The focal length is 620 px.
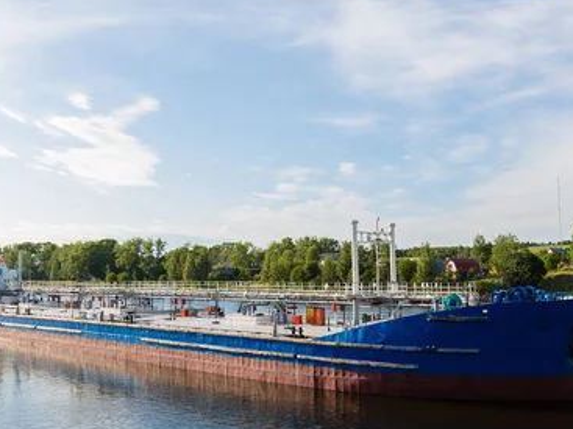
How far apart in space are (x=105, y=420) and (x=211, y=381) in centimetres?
968

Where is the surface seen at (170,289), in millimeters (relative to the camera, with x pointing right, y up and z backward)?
(-12624, -8247, -68149)

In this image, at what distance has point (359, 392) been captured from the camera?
34.9 m

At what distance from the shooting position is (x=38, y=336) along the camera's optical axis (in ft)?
201

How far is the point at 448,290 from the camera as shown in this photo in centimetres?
4117

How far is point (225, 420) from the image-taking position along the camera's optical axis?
31935 mm

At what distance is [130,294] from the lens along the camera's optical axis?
7318 centimetres

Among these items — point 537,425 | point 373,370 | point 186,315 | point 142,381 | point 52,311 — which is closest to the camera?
point 537,425

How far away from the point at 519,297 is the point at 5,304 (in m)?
66.2

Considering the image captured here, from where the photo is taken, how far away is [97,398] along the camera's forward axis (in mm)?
37867

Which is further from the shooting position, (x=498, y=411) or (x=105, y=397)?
(x=105, y=397)

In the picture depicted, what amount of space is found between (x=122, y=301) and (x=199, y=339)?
33.5 meters

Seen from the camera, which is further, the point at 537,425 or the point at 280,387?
the point at 280,387

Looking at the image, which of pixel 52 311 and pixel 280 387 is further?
pixel 52 311

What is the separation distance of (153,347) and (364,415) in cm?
2161

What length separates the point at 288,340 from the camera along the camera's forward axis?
38094mm

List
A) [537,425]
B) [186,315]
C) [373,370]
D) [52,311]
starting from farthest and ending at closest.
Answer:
1. [52,311]
2. [186,315]
3. [373,370]
4. [537,425]

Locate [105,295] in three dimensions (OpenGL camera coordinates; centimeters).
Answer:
(-2291, -1033, -7906)

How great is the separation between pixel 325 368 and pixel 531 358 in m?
11.5

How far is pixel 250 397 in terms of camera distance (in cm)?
3656

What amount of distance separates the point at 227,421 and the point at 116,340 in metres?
22.9

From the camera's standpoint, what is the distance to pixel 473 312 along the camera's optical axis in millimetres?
31503

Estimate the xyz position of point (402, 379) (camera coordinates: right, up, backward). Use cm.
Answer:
(628, -900, -3365)
